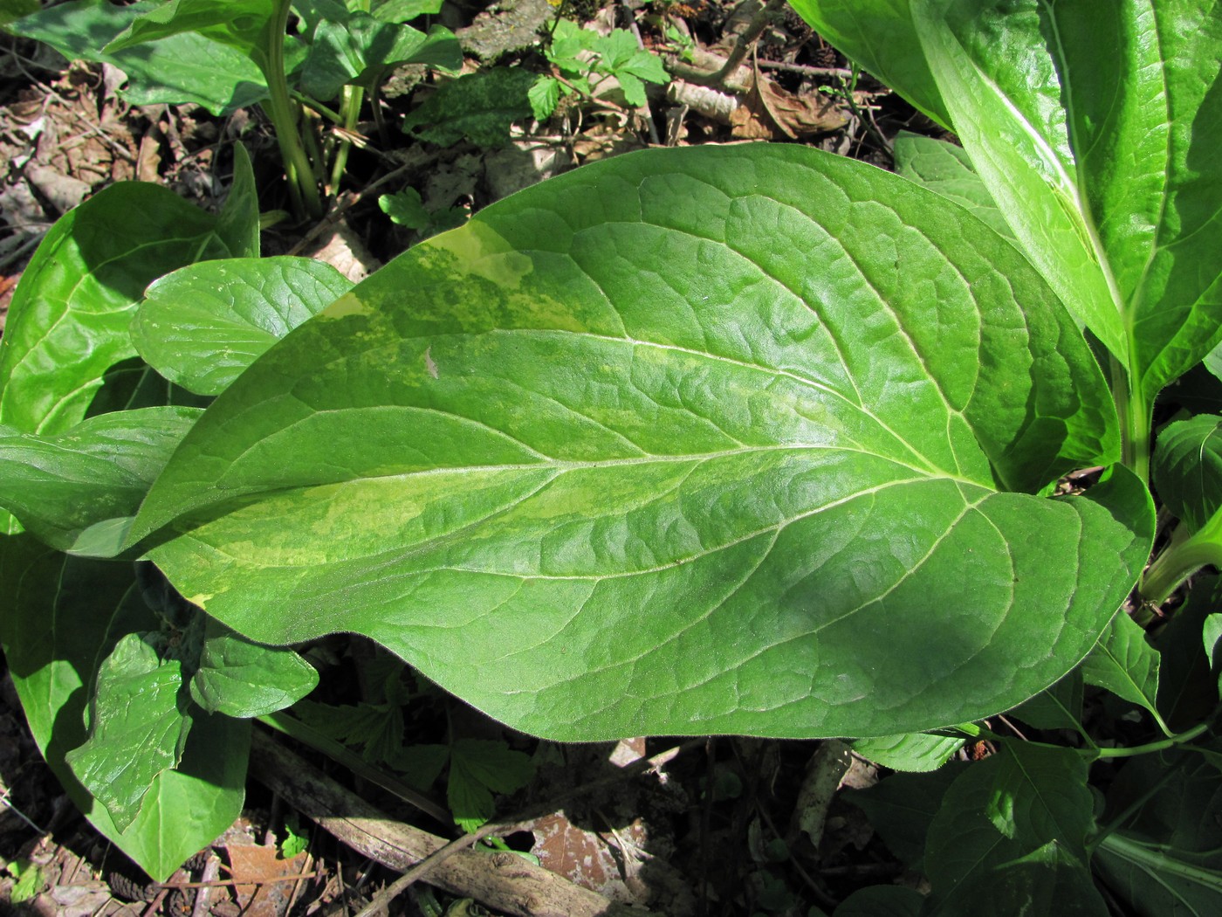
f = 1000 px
depth at the heart-shaped leaf located at (676, 461): 327 mm
depth reading for the surface at (995, 431): 346 mm
estimated 3D distance, the heart-shaped leaf located at (676, 461) to the surface at (868, 37): 181 mm
